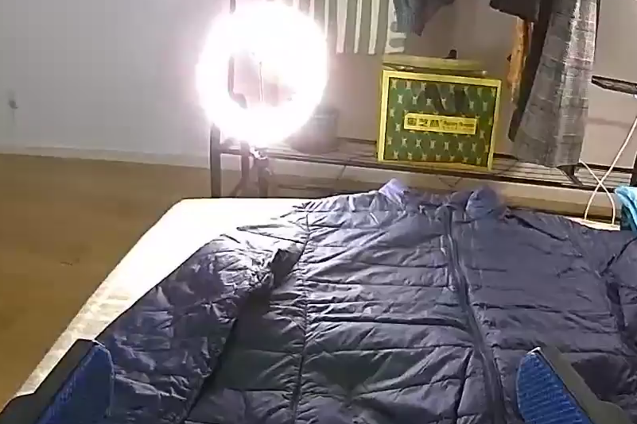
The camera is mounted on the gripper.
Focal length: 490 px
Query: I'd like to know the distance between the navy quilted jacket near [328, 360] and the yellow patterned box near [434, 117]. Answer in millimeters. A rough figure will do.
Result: 986 mm
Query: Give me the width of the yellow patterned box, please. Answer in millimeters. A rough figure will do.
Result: 338 mm
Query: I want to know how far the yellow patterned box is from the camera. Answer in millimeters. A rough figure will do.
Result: 1336 mm
